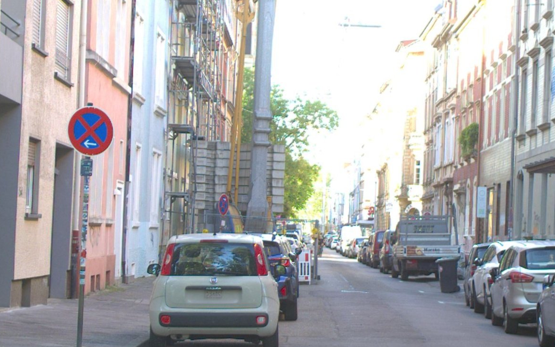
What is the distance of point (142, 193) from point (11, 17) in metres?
18.0

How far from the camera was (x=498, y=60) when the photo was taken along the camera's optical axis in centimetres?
7114

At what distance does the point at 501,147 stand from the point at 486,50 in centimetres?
805

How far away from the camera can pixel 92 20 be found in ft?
104

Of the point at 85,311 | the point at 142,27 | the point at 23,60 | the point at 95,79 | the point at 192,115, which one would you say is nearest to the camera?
the point at 23,60

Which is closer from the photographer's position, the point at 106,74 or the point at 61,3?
the point at 61,3

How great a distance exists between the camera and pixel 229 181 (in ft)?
178

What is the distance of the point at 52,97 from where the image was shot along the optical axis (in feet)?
89.4

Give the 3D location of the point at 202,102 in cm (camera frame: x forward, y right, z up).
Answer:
(5894, -273, 254)

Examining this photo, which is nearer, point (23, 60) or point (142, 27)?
point (23, 60)

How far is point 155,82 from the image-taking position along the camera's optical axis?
144ft

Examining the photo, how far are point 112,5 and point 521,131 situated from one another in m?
31.2

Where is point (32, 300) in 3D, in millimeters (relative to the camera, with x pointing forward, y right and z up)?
(26328, -3979, -2055)

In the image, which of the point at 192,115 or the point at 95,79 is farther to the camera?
the point at 192,115

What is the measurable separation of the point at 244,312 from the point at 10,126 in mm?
5601

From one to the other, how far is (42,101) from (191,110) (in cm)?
3144

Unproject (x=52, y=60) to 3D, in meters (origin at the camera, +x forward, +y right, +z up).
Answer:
(27.15, -3.77, 1.88)

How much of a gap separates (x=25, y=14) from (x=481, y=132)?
48.5 metres

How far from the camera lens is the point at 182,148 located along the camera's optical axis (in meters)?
52.8

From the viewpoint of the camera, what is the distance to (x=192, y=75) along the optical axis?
5162cm

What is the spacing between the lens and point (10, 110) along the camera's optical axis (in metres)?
23.5

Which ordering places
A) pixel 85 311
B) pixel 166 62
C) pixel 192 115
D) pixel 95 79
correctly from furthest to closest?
pixel 192 115 > pixel 166 62 > pixel 95 79 > pixel 85 311

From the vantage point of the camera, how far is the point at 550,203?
5306cm
